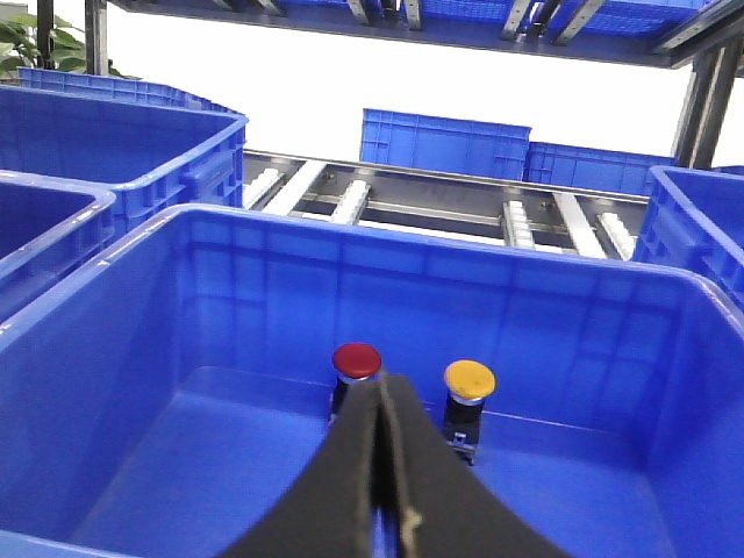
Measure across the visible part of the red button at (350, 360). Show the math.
Actual size ~ 3.6 cm
Edge pixels: (333, 360), (380, 360)
Size in pixels = 380 - 333 = 47 px
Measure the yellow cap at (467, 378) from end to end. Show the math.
Actual size ~ 3.7 cm
Edge pixels: (447, 368), (492, 391)
Size in pixels = sqrt((492 - 447)**2 + (391 - 368)**2) = 51 px
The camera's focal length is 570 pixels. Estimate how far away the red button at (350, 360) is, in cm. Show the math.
Distance from the camera = focal length * actual size / size in pixels = 570 * 3.6 / 47 = 43.7 cm
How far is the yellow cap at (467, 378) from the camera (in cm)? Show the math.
Distance from the camera = focal length * actual size / size in pixels = 570 * 3.7 / 51 = 41.4 cm
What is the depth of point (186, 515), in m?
0.383
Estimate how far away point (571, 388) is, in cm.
47.1
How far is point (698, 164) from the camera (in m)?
1.323
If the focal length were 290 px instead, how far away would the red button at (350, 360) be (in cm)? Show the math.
Distance from the camera = focal length * actual size / size in pixels = 290 * 3.6 / 47 = 22.2 cm
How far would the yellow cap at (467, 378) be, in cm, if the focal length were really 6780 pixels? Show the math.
Distance from the camera = focal length * actual size / size in pixels = 6780 * 3.7 / 51 = 491.9 cm
